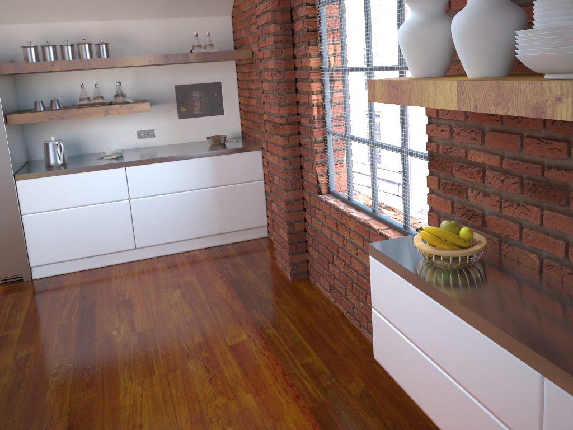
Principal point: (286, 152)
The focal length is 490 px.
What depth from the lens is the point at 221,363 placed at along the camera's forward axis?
265cm

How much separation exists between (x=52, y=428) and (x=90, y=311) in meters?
1.15

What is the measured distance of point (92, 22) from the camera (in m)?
4.46

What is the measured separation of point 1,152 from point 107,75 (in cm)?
121

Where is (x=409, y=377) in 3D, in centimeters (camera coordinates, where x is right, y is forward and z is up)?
(42, 169, -77)

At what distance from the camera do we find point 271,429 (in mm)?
2138

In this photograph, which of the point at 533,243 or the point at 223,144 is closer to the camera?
the point at 533,243

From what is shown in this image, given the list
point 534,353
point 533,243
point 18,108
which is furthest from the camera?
point 18,108

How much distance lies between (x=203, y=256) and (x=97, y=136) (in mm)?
1541

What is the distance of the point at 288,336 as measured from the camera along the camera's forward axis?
2.87 meters

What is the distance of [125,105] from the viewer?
403 cm

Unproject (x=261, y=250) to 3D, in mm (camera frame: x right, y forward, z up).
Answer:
(-214, 4240, -839)

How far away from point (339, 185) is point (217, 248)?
1755 mm

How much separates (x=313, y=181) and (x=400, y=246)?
4.92ft

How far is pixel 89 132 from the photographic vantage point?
459 cm

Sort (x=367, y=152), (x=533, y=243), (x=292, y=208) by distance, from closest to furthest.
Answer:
(x=533, y=243), (x=292, y=208), (x=367, y=152)

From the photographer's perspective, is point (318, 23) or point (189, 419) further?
point (318, 23)

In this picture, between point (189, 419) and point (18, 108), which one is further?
point (18, 108)

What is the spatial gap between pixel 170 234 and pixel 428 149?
284 cm

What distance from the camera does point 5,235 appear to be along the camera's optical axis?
3816 millimetres

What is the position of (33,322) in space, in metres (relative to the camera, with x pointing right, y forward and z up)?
(-1.67, 3.24, -1.12)

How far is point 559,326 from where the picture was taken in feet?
3.99

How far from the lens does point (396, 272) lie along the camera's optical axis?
1.68 meters
